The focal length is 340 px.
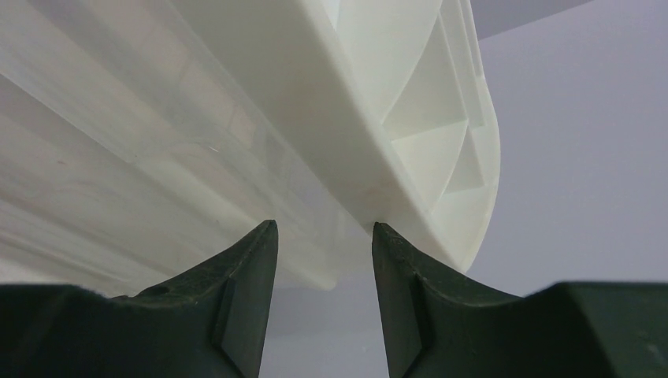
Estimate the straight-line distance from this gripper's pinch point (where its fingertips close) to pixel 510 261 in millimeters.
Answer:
237

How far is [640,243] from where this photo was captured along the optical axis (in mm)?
274

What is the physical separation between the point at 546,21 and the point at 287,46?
492 millimetres

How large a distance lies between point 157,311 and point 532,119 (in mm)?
420

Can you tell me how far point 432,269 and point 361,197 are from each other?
4.3 cm

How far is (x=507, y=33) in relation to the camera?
453mm

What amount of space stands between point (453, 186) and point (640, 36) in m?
0.35

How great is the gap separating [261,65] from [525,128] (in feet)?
1.22

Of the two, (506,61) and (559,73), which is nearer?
(559,73)

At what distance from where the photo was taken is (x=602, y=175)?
313 mm

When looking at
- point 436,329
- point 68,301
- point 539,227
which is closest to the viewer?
point 68,301

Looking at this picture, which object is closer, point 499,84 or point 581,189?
point 581,189

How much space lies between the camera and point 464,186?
208 millimetres

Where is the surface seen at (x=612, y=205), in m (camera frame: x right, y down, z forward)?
(0.247, 0.015, 0.297)

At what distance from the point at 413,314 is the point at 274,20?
72mm

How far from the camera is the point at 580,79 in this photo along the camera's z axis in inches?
14.69

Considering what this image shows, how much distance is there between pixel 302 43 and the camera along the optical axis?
7.8cm

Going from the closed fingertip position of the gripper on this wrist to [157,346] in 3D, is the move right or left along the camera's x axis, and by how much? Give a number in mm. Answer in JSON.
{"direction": "left", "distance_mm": 23}

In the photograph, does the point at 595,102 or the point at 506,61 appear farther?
the point at 506,61

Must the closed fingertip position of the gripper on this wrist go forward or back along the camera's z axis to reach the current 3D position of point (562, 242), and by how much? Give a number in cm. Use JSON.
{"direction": "forward", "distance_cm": 15.0}

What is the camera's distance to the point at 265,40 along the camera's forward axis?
0.255 ft

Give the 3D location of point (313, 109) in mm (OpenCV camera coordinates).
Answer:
(-5, -22, 94)

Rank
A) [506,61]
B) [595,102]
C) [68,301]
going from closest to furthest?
1. [68,301]
2. [595,102]
3. [506,61]

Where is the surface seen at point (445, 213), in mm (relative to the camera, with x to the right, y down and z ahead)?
(68, 15, 204)

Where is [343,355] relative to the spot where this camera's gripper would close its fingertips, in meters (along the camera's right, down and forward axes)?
(0.014, 0.145, 0.184)

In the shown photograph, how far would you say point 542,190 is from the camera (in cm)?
33.1

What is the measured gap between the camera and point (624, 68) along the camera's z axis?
0.36 m
